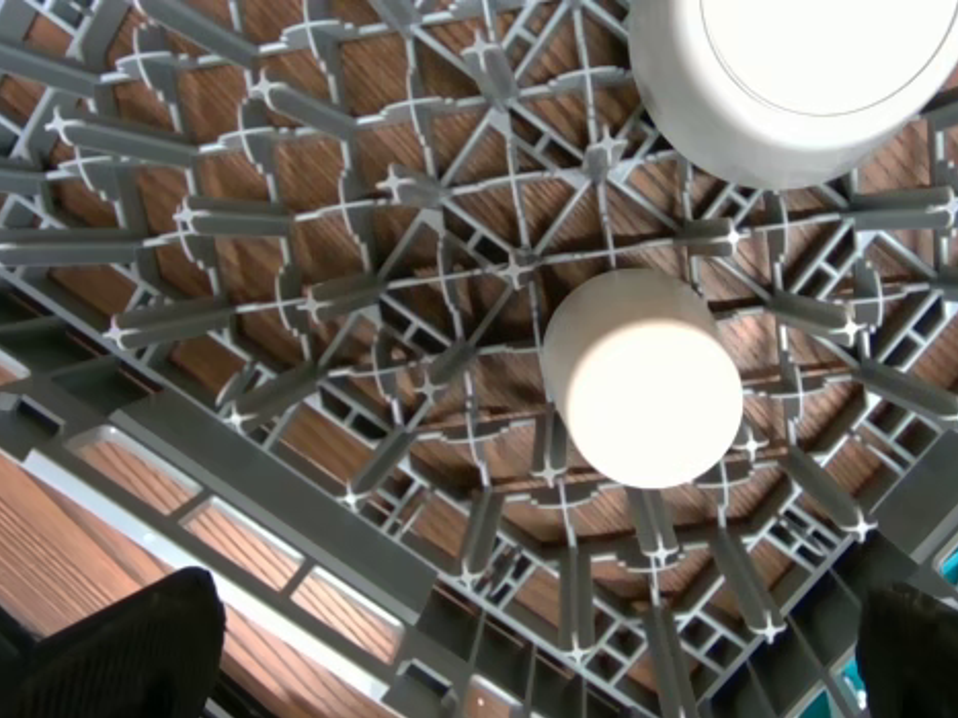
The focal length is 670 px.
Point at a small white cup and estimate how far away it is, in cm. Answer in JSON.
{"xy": [784, 83], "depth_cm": 21.3}
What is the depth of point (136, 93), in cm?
30.8
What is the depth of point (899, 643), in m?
0.086
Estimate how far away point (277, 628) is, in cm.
25.8
